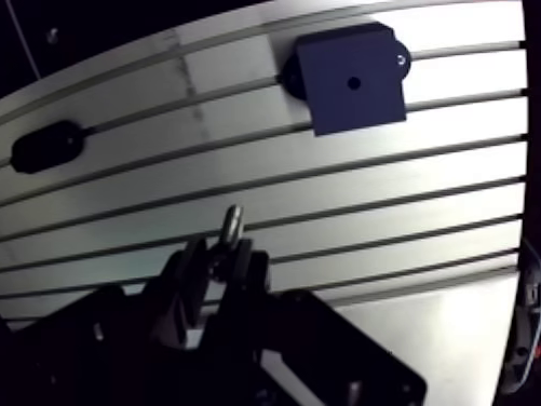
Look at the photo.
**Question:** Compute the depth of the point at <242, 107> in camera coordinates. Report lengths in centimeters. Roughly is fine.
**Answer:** Around 39cm.

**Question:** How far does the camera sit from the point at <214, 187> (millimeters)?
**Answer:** About 432mm from the camera.

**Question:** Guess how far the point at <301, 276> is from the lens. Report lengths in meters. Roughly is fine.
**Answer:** Around 0.48m.

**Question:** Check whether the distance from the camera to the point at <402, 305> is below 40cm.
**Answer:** no

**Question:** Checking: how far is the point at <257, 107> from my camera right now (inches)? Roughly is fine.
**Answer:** Estimated at 15in.

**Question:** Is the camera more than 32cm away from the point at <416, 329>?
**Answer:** yes

